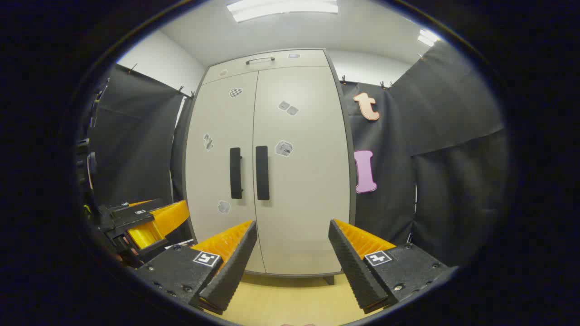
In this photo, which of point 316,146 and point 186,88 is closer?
point 316,146

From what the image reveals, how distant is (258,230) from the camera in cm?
37.3

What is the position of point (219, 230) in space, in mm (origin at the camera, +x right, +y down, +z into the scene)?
(-230, 234, 384)

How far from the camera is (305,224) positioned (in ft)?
1.182

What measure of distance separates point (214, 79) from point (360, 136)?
3.045 feet

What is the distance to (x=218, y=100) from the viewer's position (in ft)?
1.336

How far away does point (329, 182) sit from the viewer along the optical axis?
359mm

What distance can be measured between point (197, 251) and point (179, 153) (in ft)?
3.683

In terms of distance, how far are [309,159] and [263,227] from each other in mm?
252

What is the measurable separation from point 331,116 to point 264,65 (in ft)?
1.127

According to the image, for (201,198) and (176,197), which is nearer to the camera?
(201,198)

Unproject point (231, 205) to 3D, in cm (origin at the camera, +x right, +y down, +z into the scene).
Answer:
(-17.2, 13.0, 38.3)

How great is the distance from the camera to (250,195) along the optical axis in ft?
1.249

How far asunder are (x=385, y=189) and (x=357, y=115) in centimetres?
62.4

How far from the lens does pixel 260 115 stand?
38.9 centimetres

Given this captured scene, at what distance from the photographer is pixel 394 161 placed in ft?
2.801

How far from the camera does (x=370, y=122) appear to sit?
0.891 m

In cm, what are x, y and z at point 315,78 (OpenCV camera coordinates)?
(7.9, -32.2, 38.2)

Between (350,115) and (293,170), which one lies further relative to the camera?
(350,115)

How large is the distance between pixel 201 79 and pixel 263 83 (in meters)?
0.315

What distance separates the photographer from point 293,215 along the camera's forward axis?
1.195 feet
